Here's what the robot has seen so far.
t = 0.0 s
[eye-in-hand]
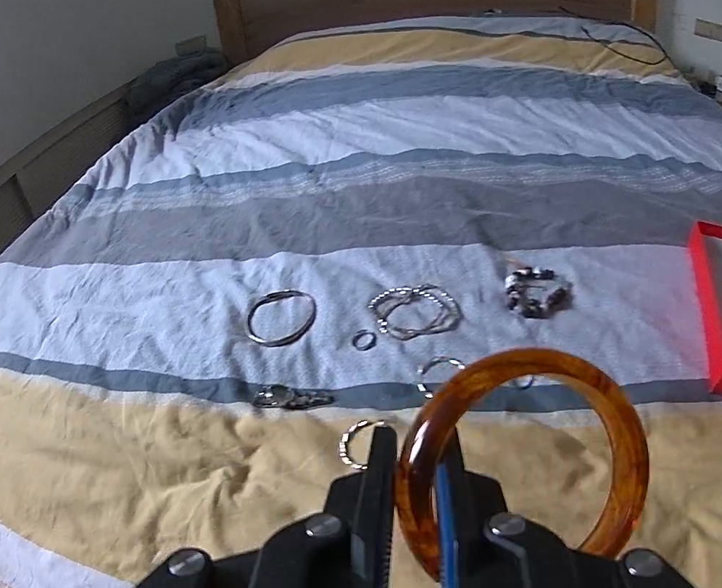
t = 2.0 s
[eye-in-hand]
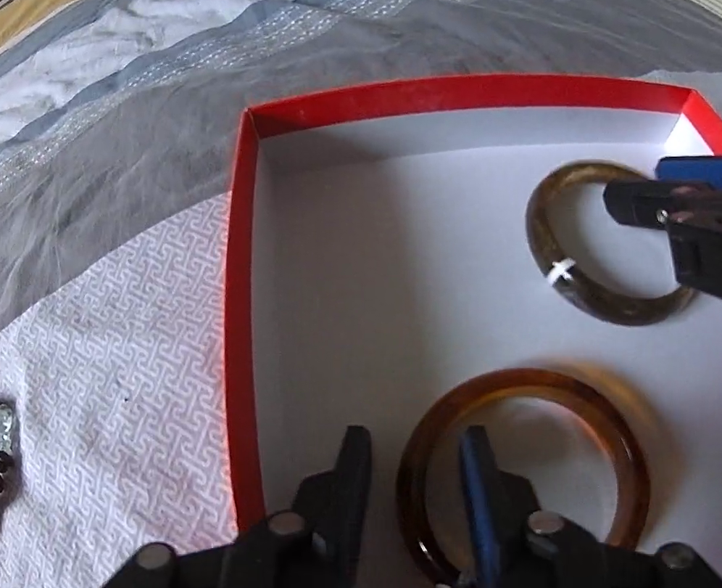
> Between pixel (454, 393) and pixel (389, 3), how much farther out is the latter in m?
0.172 m
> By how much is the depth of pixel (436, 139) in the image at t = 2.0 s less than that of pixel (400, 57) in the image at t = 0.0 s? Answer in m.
1.062 m
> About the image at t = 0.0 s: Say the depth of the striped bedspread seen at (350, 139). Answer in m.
0.758 m
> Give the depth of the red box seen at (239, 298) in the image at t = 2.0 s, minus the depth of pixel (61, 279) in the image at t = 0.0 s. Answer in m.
-0.430 m
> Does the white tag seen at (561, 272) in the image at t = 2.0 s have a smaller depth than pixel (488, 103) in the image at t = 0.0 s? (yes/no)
Yes
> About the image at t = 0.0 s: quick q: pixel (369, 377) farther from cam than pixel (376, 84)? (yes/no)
No
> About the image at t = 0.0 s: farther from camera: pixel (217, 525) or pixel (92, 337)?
Pixel (92, 337)
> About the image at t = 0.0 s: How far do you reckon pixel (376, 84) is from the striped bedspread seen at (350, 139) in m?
0.400 m
